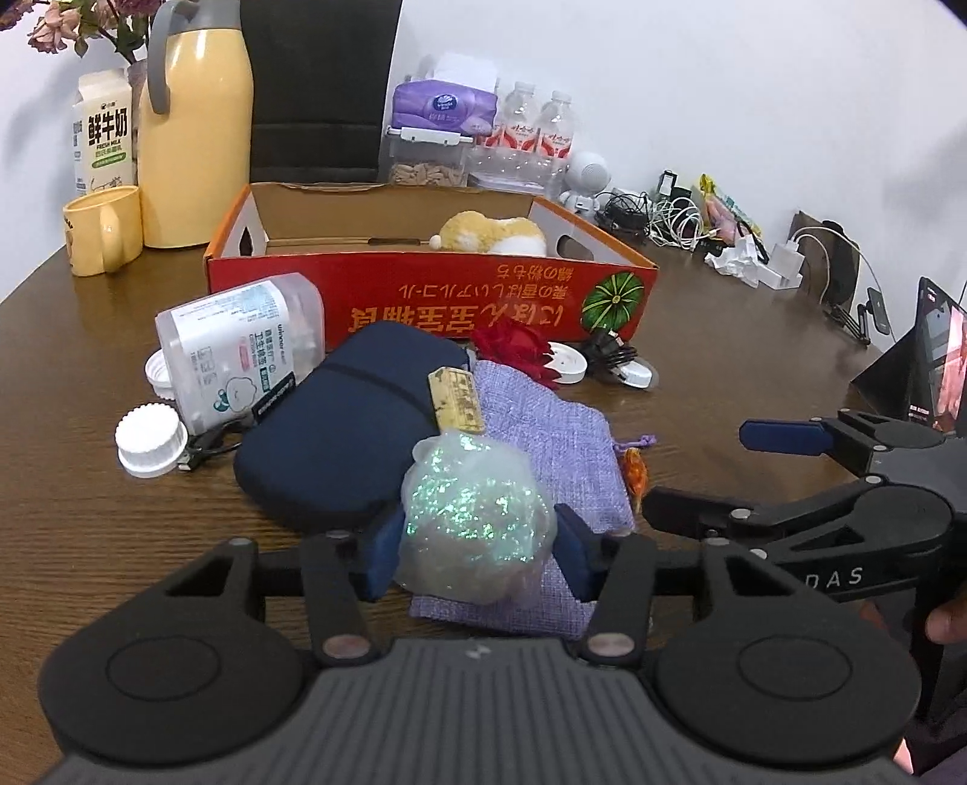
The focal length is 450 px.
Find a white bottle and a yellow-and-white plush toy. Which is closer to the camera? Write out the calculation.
White bottle: at (555, 124), depth ~ 64.3 cm
Yellow-and-white plush toy: at (475, 232), depth ~ 40.7 cm
Comparison: 40.7 < 64.3
Closer to the camera: yellow-and-white plush toy
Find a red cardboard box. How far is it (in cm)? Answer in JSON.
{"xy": [357, 241], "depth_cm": 45.7}
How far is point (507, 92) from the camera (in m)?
0.62
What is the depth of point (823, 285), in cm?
79.6
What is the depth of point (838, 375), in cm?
45.7
